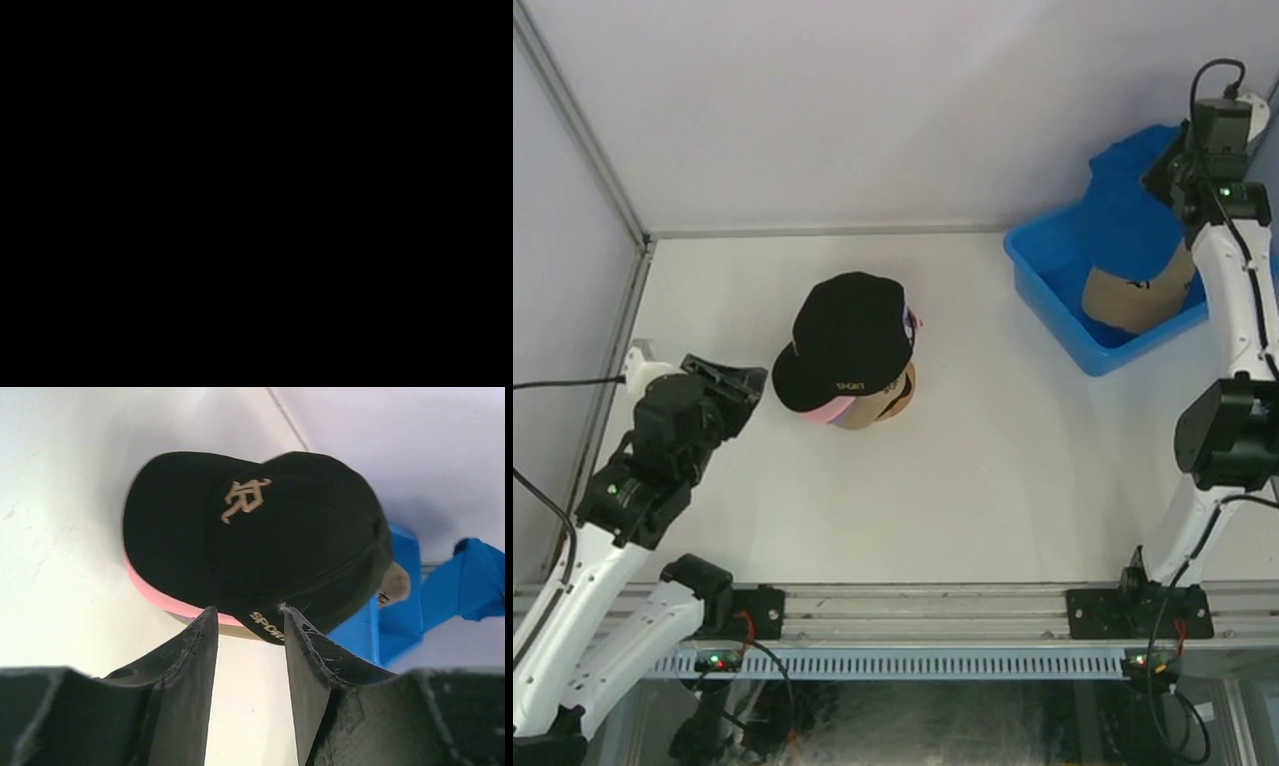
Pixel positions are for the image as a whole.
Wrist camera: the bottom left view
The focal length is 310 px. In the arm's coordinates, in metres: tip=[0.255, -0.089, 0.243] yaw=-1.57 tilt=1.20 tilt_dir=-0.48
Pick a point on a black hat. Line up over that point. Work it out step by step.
Black hat: at (260, 538)
Where the gripper would land: (70, 612)
Gap right in the picture: about 0.074 m
Gap up in the picture: about 0.058 m
Picture right, in the arm's axes = (cos(yaw), sin(yaw)) = (cos(-1.57), sin(-1.57)) = (0.001, -1.000)
Picture up, in the arm's axes = (-sin(yaw), cos(yaw)) = (1.000, 0.001)
Move = gap right * picture right + gap up * picture up = 0.074 * (0.001, -1.000) + 0.058 * (1.000, 0.001) = (0.058, -0.074) m
Target = tip + move = (0.255, -0.089) + (0.058, -0.074) = (0.313, -0.163) m
Length of the move = sqrt(0.058^2 + (-0.074)^2) = 0.094 m
Lined up before moving (within 0.02 m)? 0.094 >= 0.02, so no
